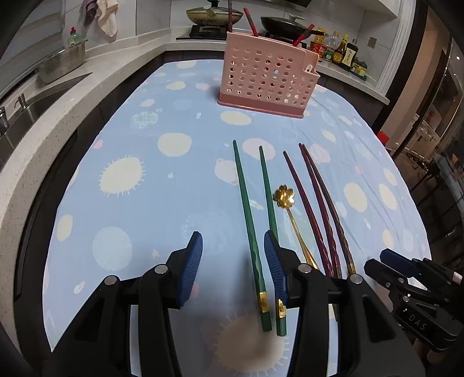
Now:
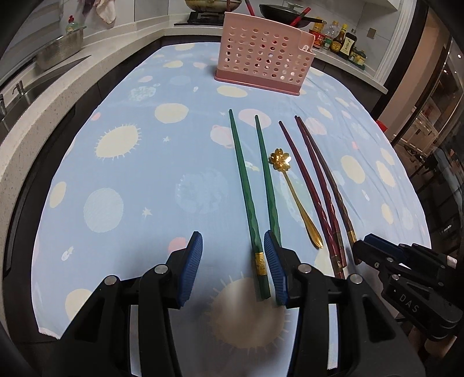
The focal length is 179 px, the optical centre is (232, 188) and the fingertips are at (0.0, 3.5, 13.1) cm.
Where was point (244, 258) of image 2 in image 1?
[248, 296]
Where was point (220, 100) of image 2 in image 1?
[224, 128]
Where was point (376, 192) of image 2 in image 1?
[378, 218]
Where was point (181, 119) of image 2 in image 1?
[184, 152]
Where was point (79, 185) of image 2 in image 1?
[85, 220]
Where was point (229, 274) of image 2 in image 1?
[234, 311]
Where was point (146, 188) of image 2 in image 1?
[152, 228]
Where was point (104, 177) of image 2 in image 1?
[110, 214]
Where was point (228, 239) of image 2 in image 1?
[233, 279]
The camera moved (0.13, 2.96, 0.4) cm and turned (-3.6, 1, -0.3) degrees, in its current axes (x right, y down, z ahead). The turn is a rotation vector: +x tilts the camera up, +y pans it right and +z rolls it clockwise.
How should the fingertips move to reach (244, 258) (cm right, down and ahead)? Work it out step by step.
In image 1: (248, 296)
Lens distortion: too large to triangulate
Estimated depth ≈ 13.9 cm
Right of the camera ≈ 1.0 cm
Down from the camera ≈ 5.8 cm
Offset = (right, down, depth) - fingertips = (1.0, 5.8, 13.9) - (0.0, 3.5, 13.1) = (1.0, 2.3, 0.8) cm
Between the fingers? no
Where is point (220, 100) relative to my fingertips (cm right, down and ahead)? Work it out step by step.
In image 1: (224, 128)
Lens distortion: too large to triangulate
Estimated depth ≈ 25.9 cm
Right of the camera ≈ -1.8 cm
Down from the camera ≈ -14.0 cm
Offset = (right, down, depth) - fingertips = (-1.8, -14.0, 25.9) - (0.0, 3.5, 13.1) = (-1.8, -17.5, 12.8) cm
Between the fingers? no
